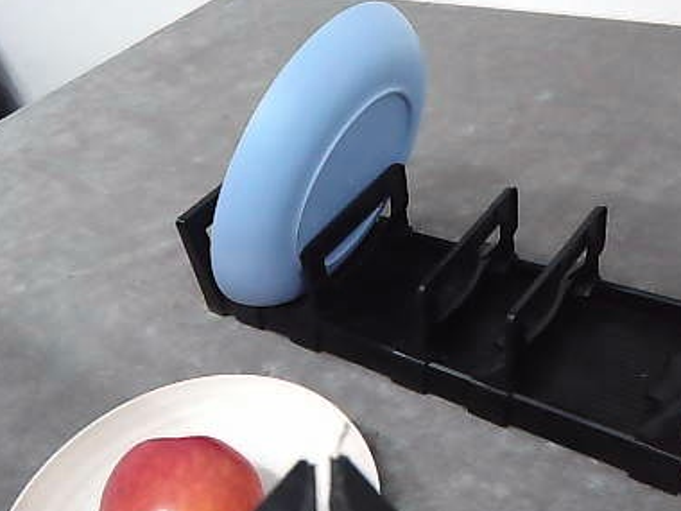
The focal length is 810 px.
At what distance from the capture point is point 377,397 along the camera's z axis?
0.473 meters

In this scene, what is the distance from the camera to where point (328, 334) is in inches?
19.54

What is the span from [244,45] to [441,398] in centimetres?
59.8

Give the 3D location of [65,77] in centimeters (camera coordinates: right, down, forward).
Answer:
(-52.9, -34.0, 156.6)

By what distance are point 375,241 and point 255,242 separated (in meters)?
0.129

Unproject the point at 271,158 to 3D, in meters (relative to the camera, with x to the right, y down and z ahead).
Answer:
(-0.035, -0.049, 0.414)

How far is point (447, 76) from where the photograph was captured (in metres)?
0.776

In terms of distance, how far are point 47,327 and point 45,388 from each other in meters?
0.066

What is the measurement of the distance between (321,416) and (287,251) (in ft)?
0.311

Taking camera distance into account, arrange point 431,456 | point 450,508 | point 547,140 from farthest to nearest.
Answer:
1. point 547,140
2. point 431,456
3. point 450,508

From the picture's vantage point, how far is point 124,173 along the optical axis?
75.0 centimetres

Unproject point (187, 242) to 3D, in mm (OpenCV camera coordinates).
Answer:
(-102, -8, 537)

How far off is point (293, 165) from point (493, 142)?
0.294 m

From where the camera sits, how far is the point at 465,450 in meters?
0.431

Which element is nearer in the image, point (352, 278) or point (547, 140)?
point (352, 278)

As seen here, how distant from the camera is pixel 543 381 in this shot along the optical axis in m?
0.450

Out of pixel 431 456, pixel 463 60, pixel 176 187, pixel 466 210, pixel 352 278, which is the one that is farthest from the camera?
pixel 463 60

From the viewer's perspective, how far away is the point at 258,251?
1.462 feet

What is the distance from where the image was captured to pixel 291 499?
0.306ft

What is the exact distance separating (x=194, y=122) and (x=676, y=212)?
45.8cm

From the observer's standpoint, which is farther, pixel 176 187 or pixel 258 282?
pixel 176 187

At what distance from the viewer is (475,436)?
43.6 centimetres

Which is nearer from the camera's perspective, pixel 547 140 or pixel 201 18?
pixel 547 140
